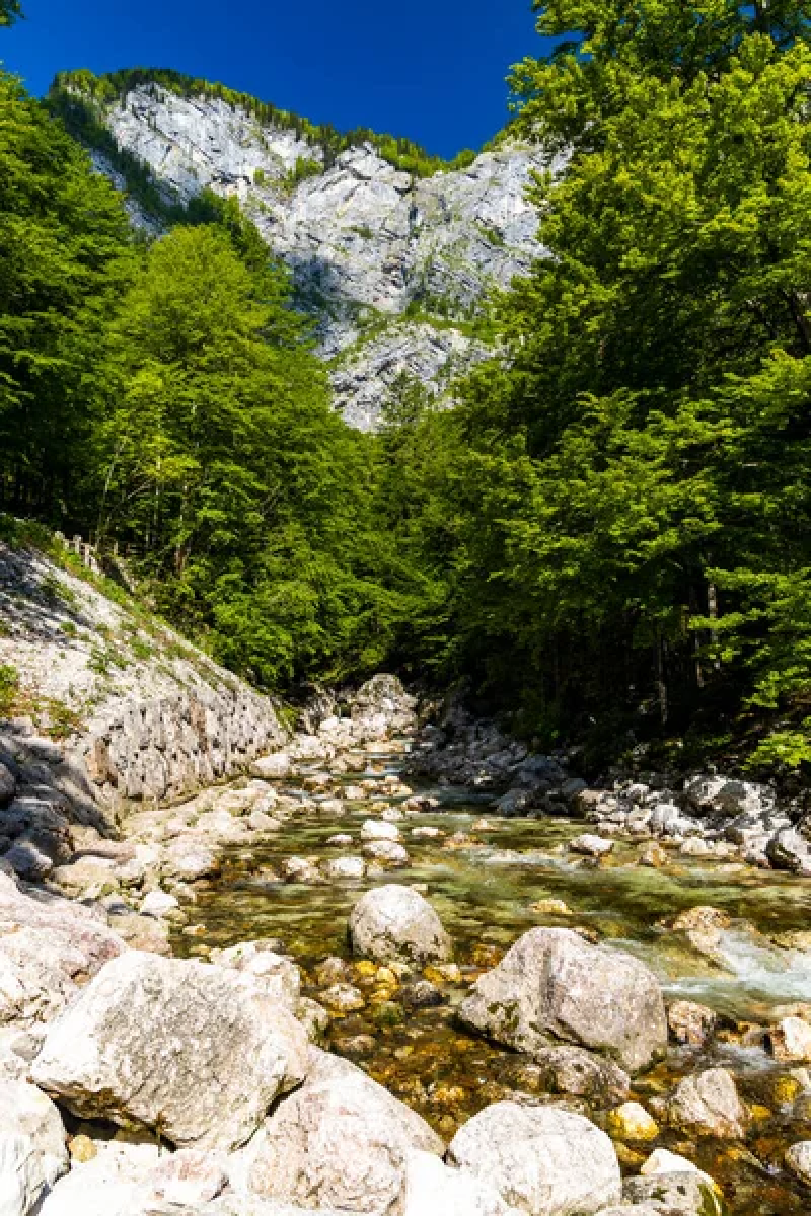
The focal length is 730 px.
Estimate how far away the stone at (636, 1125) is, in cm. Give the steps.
Opposite edges: (608, 1122), (656, 1122)
Actual size: about 33.9 cm
Size in pixels = 656 - 608 = 48 px
Depth = focal length * actual size / size in pixels = 730 * 33.9 / 48 = 515.6 cm
